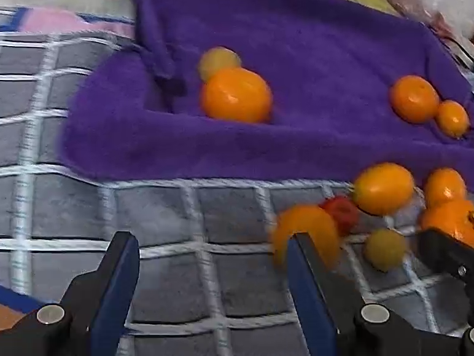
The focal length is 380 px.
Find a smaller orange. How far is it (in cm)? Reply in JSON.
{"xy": [452, 116], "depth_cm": 28.2}
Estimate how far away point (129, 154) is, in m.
0.178
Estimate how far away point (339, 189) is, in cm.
22.0
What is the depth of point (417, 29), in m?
0.375
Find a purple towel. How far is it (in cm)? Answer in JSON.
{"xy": [329, 58], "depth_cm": 32.5}
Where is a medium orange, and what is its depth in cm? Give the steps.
Position in the image: (234, 94)
Opposite edges: (201, 90), (271, 98)
Size in pixels = √((271 − 201)² + (98 − 90)²) = 70 px
Actual size ≈ 4.1 cm
Distance from the camera = focal length × actual size / size in pixels = 380 × 4.1 / 70 = 22.3 cm
